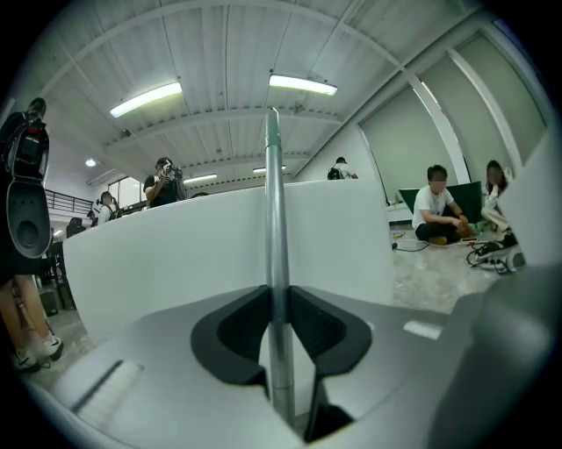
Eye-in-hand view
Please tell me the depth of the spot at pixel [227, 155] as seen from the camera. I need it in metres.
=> Approx. 3.47m.
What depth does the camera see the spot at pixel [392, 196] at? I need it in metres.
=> Approx. 2.27m.
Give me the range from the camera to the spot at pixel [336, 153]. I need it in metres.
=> Approx. 3.30m.
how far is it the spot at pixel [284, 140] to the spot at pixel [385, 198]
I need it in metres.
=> Approx. 2.96m.
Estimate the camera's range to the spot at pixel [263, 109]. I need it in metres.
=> Approx. 2.07m.
